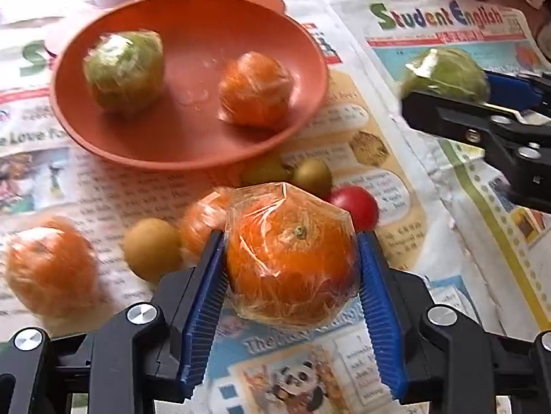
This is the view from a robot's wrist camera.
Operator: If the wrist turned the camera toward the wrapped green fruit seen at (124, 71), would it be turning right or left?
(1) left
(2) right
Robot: 1
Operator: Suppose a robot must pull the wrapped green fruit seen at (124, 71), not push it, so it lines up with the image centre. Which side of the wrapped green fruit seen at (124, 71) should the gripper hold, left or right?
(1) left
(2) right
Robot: 2
